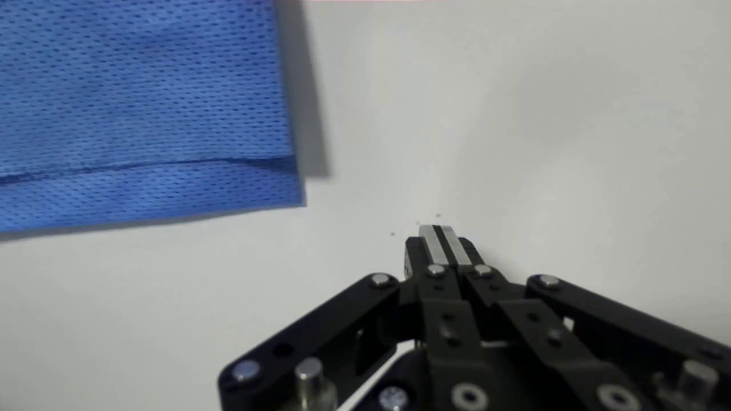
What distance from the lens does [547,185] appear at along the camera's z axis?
210mm

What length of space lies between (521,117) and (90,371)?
0.282 m

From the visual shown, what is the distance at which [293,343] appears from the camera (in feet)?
0.315

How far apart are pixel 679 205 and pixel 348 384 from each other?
0.206m

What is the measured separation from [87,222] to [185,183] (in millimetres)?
55

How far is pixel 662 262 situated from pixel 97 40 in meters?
0.298

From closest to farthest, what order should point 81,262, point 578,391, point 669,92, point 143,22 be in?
point 578,391 → point 143,22 → point 669,92 → point 81,262

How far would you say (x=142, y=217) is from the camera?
0.680ft

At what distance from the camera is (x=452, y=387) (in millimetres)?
77

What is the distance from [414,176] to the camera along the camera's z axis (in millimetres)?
206

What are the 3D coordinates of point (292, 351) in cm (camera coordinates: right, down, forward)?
(-1.6, 3.2, 9.3)

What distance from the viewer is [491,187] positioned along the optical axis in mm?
209

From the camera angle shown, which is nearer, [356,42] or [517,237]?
[356,42]

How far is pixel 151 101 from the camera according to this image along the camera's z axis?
0.604 ft

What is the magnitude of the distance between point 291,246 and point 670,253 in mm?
207

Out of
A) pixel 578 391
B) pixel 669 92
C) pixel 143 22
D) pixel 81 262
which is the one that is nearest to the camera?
pixel 578 391

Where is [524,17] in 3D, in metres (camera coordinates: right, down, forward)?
(0.067, -0.081, 0.178)

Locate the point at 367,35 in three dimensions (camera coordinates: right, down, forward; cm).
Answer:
(0.1, -7.4, 17.9)

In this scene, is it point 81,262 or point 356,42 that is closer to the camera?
point 356,42

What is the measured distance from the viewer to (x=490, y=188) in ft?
0.688

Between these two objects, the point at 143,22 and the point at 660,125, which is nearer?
the point at 143,22

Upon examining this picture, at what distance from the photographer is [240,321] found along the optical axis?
9.43 inches

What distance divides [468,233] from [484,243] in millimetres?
11
